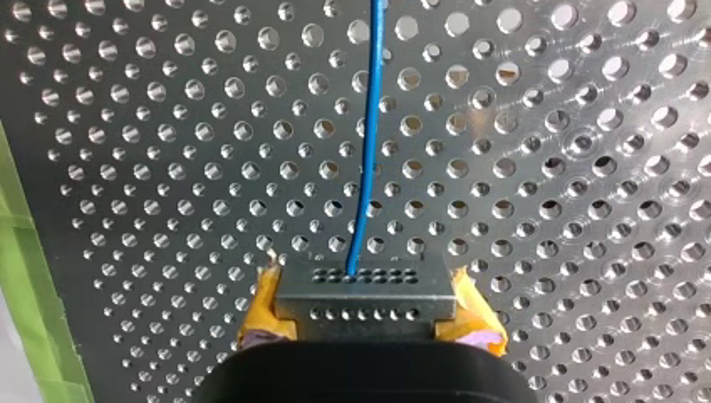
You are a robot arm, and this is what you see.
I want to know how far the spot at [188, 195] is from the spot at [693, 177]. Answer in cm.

Looks like 23.3 cm.

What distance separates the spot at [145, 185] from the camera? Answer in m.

I'd estimate 0.265 m.

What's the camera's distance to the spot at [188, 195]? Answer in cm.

About 26.3 cm.

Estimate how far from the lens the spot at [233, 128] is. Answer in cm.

It's 24.1 cm away.

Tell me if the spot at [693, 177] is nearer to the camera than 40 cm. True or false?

True.

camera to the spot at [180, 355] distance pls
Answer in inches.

Roughly 12.4 in from the viewpoint.

